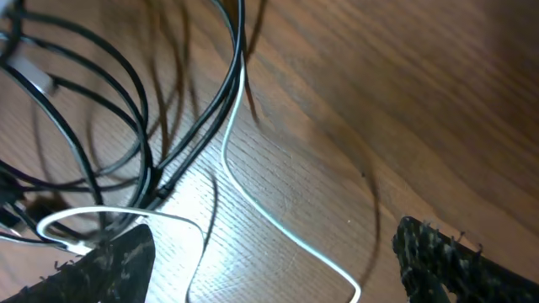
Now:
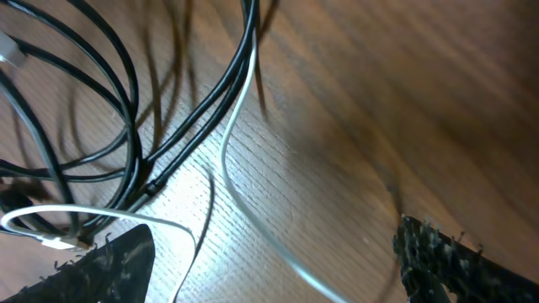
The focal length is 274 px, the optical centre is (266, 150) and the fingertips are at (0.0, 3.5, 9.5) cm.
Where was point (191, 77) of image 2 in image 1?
[192, 95]
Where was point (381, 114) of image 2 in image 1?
[350, 114]
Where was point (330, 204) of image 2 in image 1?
[317, 193]
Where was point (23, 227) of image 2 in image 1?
[52, 234]
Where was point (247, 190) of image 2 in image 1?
[245, 187]
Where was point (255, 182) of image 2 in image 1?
[251, 179]
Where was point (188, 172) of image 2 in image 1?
[193, 175]
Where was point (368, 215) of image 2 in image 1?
[349, 199]
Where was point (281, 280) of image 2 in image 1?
[281, 264]
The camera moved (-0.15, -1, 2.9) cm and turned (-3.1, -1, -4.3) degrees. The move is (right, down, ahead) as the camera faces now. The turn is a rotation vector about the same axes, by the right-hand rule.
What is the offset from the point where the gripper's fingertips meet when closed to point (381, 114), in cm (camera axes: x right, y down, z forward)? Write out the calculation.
In image 1: (350, 114)
Lens distortion: small
Corrected for the turn = (350, 114) rotated by (3.1, 1, 4.3) degrees = (359, 105)
Shift in x = 359 - 381 = -22 px
Pixels from centre = 359 - 266 = 93 px
Depth = (focal length × move right - pixels from centre × move ahead) / shift = (274 × (-0.15) - 93 × 2.9) / (-22) = (-41.1 - 269.7) / (-22) = -310.8 / (-22) = 14.1 cm
Right of the camera = (x - centre x) × depth / focal length = (381 - 266) × 14.1 / 274 = 5.9 cm
Down from the camera = (y - centre y) × depth / focal length = (114 - 150) × 14.1 / 274 = -1.9 cm
From the fingertips = (right, down, depth) - fingertips = (5.9, -1.9, 14.1) - (0.0, 3.5, 9.5) = (5.9, -5.4, 4.6) cm
Is that point where the fingertips would close? no
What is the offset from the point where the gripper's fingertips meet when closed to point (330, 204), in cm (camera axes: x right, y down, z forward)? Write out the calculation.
In image 1: (317, 193)
Lens distortion: small
Corrected for the turn = (317, 193) rotated by (3.1, 1, 4.3) degrees = (319, 182)
Shift in y = 182 - 204 = -22 px
Pixels from centre = 182 - 150 = 32 px
Depth = (focal length × move down - pixels from centre × move ahead) / shift = (274 × (-1) - 32 × 2.9) / (-22) = (-274 - 92.8) / (-22) = -366.8 / (-22) = 16.7 cm
Right of the camera = (x - centre x) × depth / focal length = (330 - 266) × 16.7 / 274 = 3.9 cm
Down from the camera = (y - centre y) × depth / focal length = (204 - 150) × 16.7 / 274 = 3.3 cm
From the fingertips = (right, down, depth) - fingertips = (3.9, 3.3, 16.7) - (0.0, 3.5, 9.5) = (3.9, -0.2, 7.2) cm
Is that point where the fingertips would close? no
